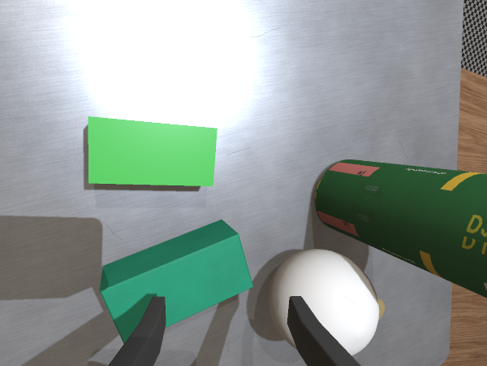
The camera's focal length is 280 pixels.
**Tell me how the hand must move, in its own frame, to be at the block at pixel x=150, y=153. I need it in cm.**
3.9 cm left, then 7.5 cm up, then 2.5 cm forward

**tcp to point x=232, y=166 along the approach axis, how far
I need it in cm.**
6.0 cm

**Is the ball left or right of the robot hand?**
right

